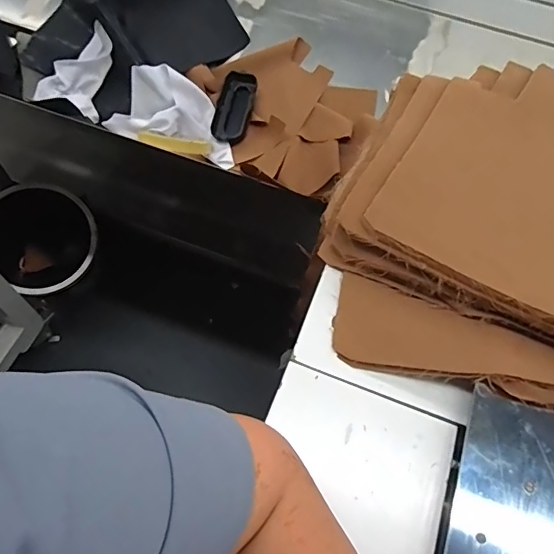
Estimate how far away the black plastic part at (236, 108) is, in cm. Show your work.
Edges: (244, 73), (224, 142)
True size ~ 11.3 cm
Apparent size = sqrt((244 - 224)**2 + (142 - 73)**2) = 72 px
Focal length ~ 460 px
Distance = focal length * true size / apparent size = 460 * 11.3 / 72 = 72.2 cm
